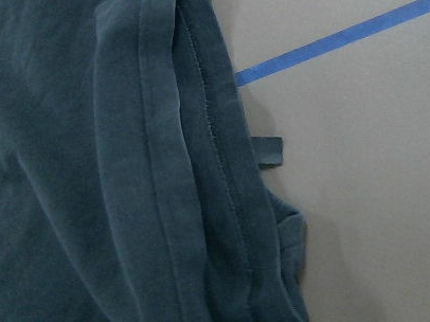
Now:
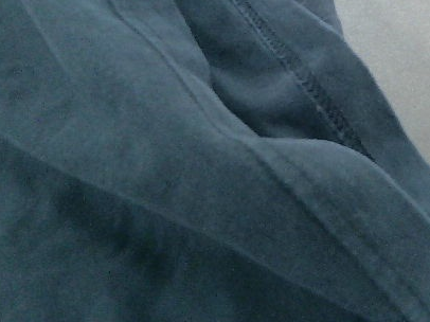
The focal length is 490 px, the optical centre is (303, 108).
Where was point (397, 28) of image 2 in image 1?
[343, 256]
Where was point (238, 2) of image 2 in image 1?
[237, 213]
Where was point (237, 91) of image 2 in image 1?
[216, 290]
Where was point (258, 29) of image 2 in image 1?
[243, 241]
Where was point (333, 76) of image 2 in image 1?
[270, 309]
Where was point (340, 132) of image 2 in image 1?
out of view
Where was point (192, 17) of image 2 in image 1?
[206, 213]
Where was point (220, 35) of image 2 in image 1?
[220, 235]
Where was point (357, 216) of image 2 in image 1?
out of view
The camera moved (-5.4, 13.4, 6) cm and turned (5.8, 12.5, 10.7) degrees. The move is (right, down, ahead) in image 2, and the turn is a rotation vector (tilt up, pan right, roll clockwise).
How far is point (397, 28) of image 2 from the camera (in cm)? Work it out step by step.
Same point in image 1: (343, 256)
Lens distortion: small
Corrected for the turn = (343, 256) rotated by (-5.8, -12.5, -10.7) degrees = (268, 312)
Parallax in y = 312 - 28 = 284 px
Pixels from centre = 312 - 108 = 204 px
Depth = (focal length × move down - pixels from centre × move ahead) / parallax = (490 × 13.4 - 204 × 6) / 284 = (6566 - 1224) / 284 = 5342 / 284 = 18.8 cm
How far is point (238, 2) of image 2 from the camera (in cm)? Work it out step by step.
Same point in image 1: (237, 213)
Lens distortion: small
Corrected for the turn = (237, 213) rotated by (-5.8, -12.5, -10.7) degrees = (148, 295)
Parallax in y = 295 - 2 = 293 px
Pixels from centre = 295 - 108 = 187 px
Depth = (focal length × move down - pixels from centre × move ahead) / parallax = (490 × 13.4 - 187 × 6) / 293 = (6566 - 1122) / 293 = 5444 / 293 = 18.6 cm
